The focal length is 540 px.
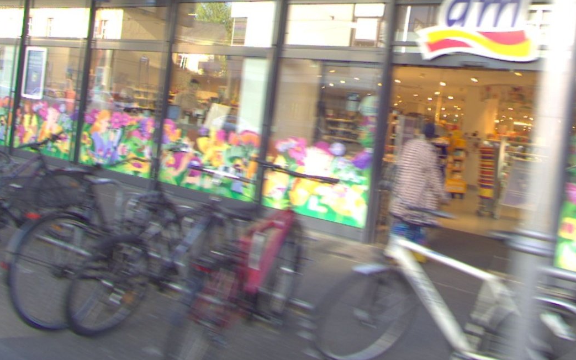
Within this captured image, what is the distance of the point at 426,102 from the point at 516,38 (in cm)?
2016

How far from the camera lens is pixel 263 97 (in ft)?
25.0

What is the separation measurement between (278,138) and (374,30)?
2541 millimetres

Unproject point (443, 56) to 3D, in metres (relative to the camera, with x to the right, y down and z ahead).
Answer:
(1.75, -1.34, 5.92)

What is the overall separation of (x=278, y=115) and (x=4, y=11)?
8456 millimetres

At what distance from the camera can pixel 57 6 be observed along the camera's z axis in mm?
10366

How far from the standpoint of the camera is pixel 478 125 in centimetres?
1515

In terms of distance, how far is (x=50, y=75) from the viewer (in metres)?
11.8

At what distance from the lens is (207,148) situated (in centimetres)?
814

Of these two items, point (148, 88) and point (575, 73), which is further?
point (148, 88)

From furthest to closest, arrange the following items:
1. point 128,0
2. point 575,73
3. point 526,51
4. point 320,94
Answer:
point 128,0 → point 320,94 → point 526,51 → point 575,73

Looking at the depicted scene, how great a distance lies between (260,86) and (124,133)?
2.87 metres

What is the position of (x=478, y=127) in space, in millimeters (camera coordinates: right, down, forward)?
(5491, -1451, 15143)

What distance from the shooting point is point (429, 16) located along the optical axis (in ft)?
23.5

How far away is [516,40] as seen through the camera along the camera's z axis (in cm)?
535

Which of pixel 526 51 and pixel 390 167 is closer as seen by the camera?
pixel 526 51

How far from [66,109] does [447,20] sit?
289 inches

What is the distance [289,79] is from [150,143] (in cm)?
265

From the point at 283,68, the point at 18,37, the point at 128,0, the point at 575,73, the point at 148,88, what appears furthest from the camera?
the point at 148,88

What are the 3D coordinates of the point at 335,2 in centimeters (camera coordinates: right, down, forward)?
(60, -216, 674)

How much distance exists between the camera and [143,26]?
12001mm

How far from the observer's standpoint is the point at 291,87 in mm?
7692

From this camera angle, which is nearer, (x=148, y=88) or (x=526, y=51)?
(x=526, y=51)
